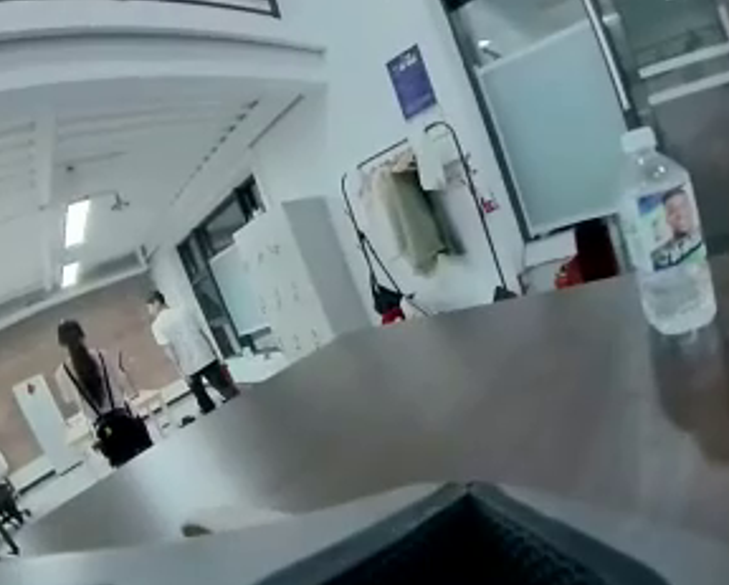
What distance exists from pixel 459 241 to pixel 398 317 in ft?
2.303

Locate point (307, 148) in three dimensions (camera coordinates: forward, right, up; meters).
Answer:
(3.446, -0.547, 1.299)

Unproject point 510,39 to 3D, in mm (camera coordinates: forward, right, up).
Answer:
(2269, 926, 1806)

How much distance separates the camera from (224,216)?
5772mm

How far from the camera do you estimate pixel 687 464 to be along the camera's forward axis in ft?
0.506

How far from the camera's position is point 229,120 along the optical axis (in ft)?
12.569

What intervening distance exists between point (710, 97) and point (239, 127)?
4.139 meters

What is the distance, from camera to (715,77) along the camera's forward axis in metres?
1.413

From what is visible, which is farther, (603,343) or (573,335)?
(573,335)

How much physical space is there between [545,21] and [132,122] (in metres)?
3.319

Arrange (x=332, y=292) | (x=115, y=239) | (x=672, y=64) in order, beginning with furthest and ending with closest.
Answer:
(x=115, y=239), (x=332, y=292), (x=672, y=64)

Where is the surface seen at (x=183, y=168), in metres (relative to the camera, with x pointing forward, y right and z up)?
(4.585, -2.241, 1.482)

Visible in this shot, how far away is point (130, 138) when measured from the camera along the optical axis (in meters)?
3.278

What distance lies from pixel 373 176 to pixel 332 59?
4.220 feet

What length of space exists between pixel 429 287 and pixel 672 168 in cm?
263.4

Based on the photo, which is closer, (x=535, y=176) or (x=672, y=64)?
(x=672, y=64)

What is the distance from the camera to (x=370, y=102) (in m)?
2.814

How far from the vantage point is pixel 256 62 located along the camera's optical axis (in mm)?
2673

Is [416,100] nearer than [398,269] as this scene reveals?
Yes

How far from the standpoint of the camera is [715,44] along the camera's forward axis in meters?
1.346

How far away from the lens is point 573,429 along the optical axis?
243 millimetres

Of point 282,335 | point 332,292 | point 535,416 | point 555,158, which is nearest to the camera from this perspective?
point 535,416

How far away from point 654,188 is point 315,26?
3.532 meters
